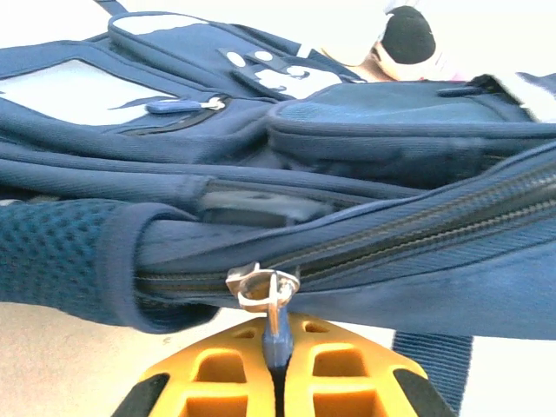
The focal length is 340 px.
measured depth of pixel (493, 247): 8 cm
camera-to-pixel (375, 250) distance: 9 cm
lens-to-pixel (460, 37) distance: 71 cm
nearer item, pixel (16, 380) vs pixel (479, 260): pixel (479, 260)
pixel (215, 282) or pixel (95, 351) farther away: pixel (95, 351)
